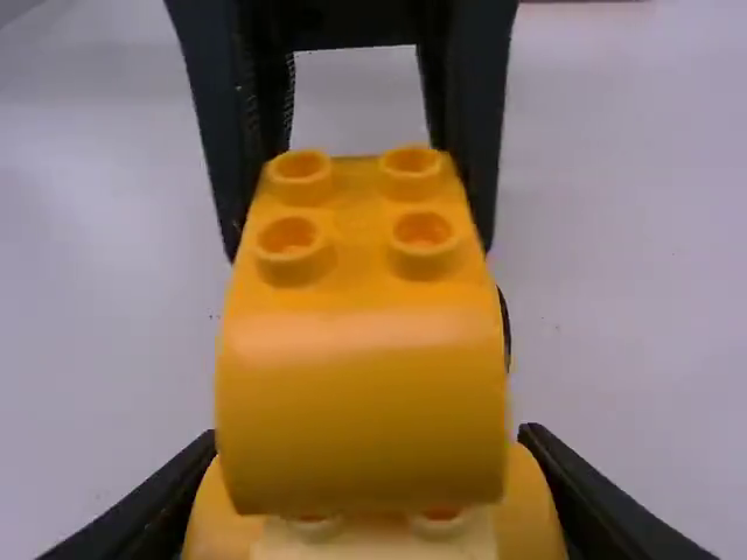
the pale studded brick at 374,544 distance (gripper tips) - 1.4 in
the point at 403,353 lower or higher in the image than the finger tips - higher
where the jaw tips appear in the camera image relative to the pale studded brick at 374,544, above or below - above
